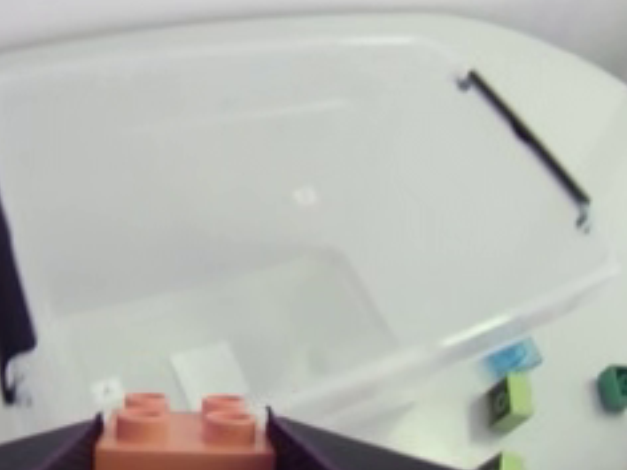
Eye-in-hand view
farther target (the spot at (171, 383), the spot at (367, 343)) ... the spot at (367, 343)
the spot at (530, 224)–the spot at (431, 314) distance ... 153 mm
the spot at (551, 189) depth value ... 310 mm
